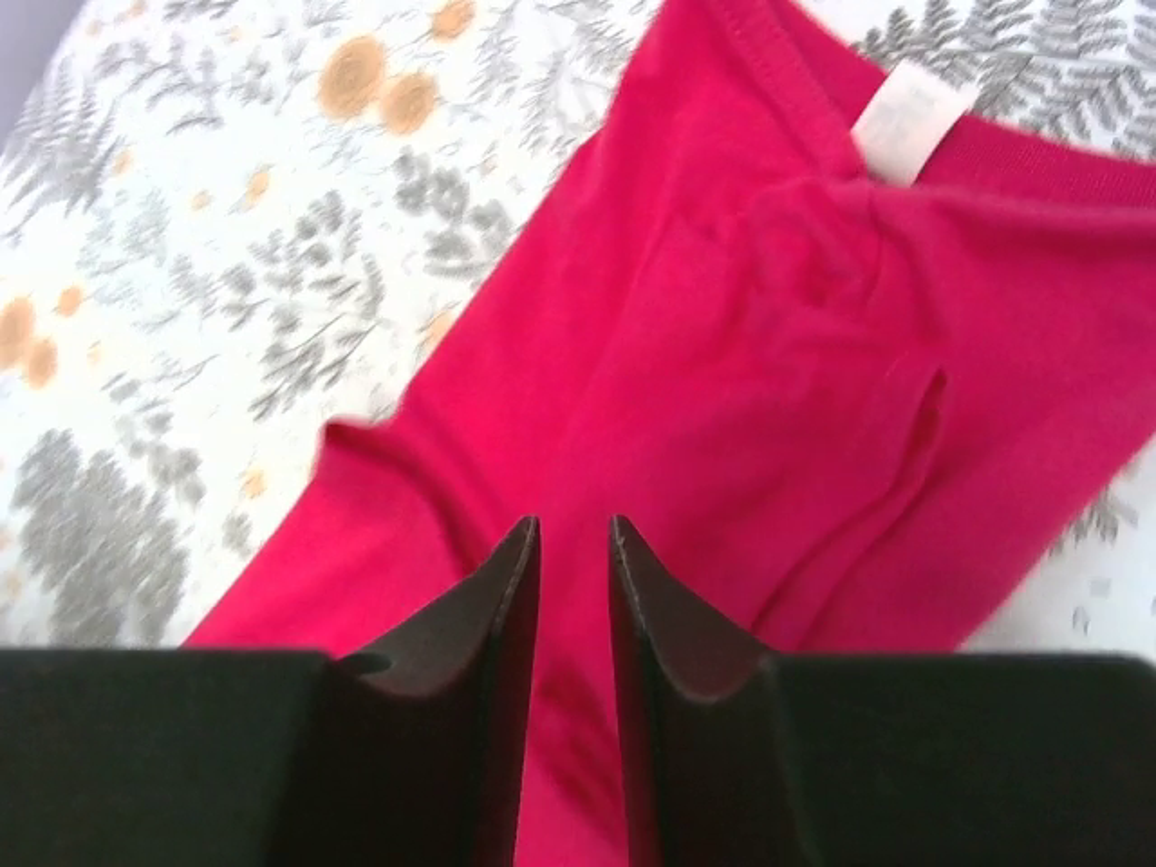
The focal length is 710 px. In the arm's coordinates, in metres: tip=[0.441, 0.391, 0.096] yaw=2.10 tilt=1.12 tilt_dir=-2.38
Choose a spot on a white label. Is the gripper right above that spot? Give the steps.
White label: at (909, 116)
Going straight down, the gripper lands at: (673, 547)
Error right in the image ≈ 0.074 m
Error up in the image ≈ 0.121 m
Image right, in the arm's axes = (cos(yaw), sin(yaw)) = (cos(2.10), sin(2.10)) = (-0.505, 0.863)
Image up, in the arm's axes = (-sin(yaw), cos(yaw)) = (-0.863, -0.505)
Move = error right × image right + error up × image up = 0.074 × (-0.505, 0.863) + 0.121 × (-0.863, -0.505) = (-0.142, 0.003) m
New position = tip + move = (0.441, 0.391) + (-0.142, 0.003) = (0.299, 0.394) m
Length of the move = √((-0.142)² + 0.003²) = 0.142 m
Lined up (within 0.02 m)? 0.142 ≥ 0.02, so no
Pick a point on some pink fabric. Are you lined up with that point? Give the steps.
Pink fabric: at (849, 389)
Going straight down, the gripper lands at: (673, 547)
Error right in the image ≈ 0.052 m
Error up in the image ≈ 0.043 m
Image right, in the arm's axes = (cos(yaw), sin(yaw)) = (cos(2.10), sin(2.10)) = (-0.505, 0.863)
Image up, in the arm's axes = (-sin(yaw), cos(yaw)) = (-0.863, -0.505)
Move = error right × image right + error up × image up = 0.052 × (-0.505, 0.863) + 0.043 × (-0.863, -0.505) = (-0.063, 0.023) m
New position = tip + move = (0.441, 0.391) + (-0.063, 0.023) = (0.378, 0.414) m
Length of the move = √((-0.063)² + 0.023²) = 0.067 m
Lined up (within 0.02 m)? 0.067 ≥ 0.02, so no
